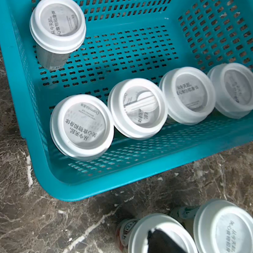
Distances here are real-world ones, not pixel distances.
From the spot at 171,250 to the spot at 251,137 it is 23cm.
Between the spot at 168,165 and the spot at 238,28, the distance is 25cm.
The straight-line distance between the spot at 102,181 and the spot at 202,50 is 30cm.
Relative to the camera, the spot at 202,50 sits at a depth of 40cm.
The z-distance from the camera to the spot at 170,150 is 24cm.
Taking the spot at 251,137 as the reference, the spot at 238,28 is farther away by 8cm.
